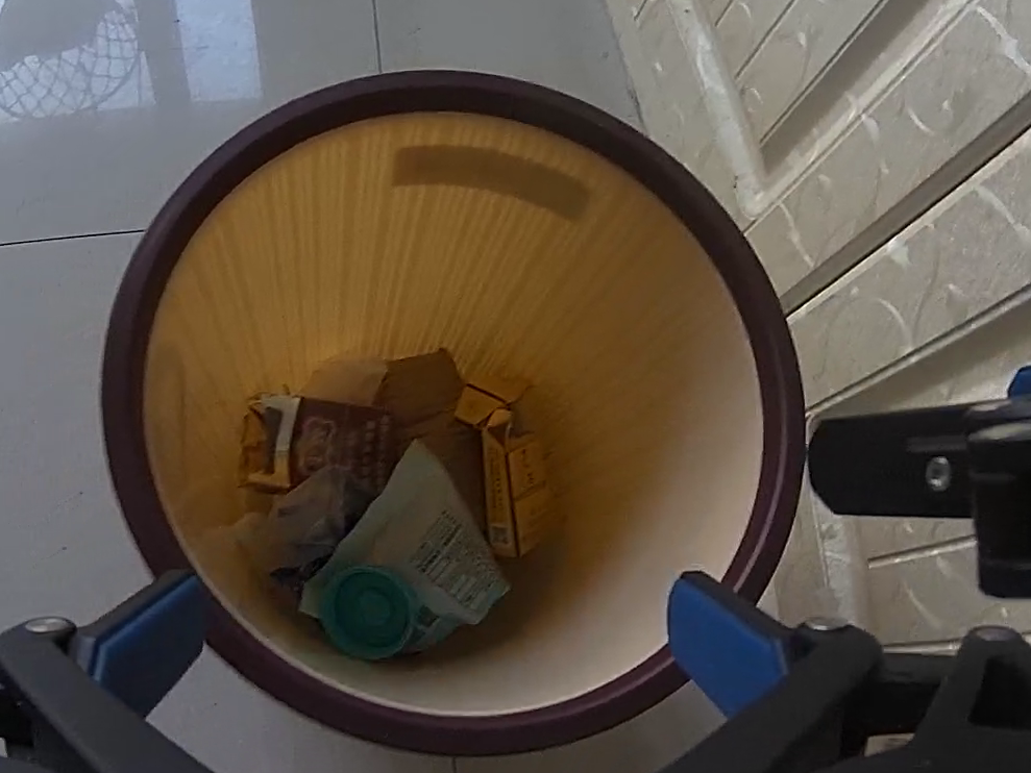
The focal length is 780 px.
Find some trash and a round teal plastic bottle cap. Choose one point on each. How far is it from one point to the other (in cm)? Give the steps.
Trash: pixel (417, 535), depth ≈ 41.7 cm
Round teal plastic bottle cap: pixel (371, 606), depth ≈ 40.4 cm
Difference across the image ≈ 4.4 cm
Depth difference = 41.7 − 40.4 = 1.3 cm
Distance = √(difference across the image² + depth difference²) = √(4.4² + 1.3²) = 4.6 cm
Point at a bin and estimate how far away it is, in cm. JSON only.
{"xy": [498, 221], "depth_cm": 36.6}
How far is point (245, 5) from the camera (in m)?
0.617
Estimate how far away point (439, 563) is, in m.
0.414
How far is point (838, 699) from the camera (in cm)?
7.2
